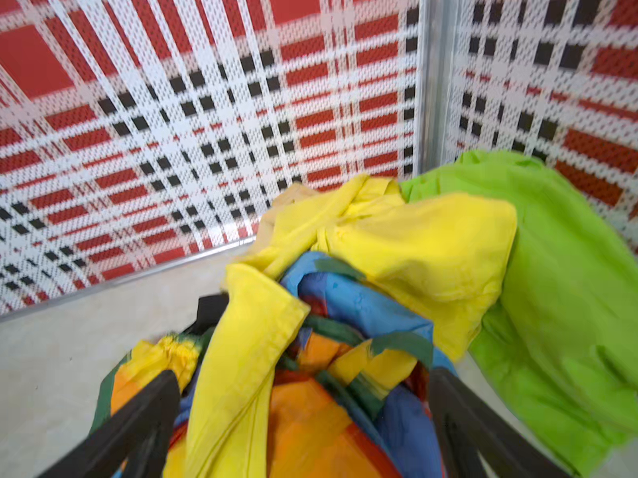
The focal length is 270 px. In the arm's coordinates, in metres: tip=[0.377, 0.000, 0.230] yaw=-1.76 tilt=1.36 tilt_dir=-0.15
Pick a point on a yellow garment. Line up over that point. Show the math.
Yellow garment: pixel (226, 447)
Where the gripper would land: (344, 470)
Error right in the picture ≈ -0.079 m
Error up in the picture ≈ 0.014 m
Picture right, in the arm's axes = (cos(yaw), sin(yaw)) = (cos(-1.76), sin(-1.76)) = (-0.188, -0.982)
Picture up, in the arm's axes = (-sin(yaw), cos(yaw)) = (0.982, -0.188)
Move = error right · picture right + error up · picture up = -0.079 · (-0.188, -0.982) + 0.014 · (0.982, -0.188) = (0.029, 0.075) m
Target = tip + move = (0.377, 0.000) + (0.029, 0.075) = (0.406, 0.075) m
Distance to move = √(0.029² + 0.075²) = 0.080 m
Lined up to begin with (within 0.02 m)? 0.080 ≥ 0.02, so no
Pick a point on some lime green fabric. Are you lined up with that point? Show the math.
Lime green fabric: pixel (571, 347)
Where the gripper would land: (344, 470)
Error right in the picture ≈ 0.165 m
Error up in the picture ≈ 0.053 m
Picture right, in the arm's axes = (cos(yaw), sin(yaw)) = (cos(-1.76), sin(-1.76)) = (-0.188, -0.982)
Picture up, in the arm's axes = (-sin(yaw), cos(yaw)) = (0.982, -0.188)
Move = error right · picture right + error up · picture up = 0.165 · (-0.188, -0.982) + 0.053 · (0.982, -0.188) = (0.021, -0.172) m
Target = tip + move = (0.377, 0.000) + (0.021, -0.172) = (0.398, -0.172) m
Distance to move = √(0.021² + (-0.172)²) = 0.173 m
Lined up (within 0.02 m)? 0.173 ≥ 0.02, so no
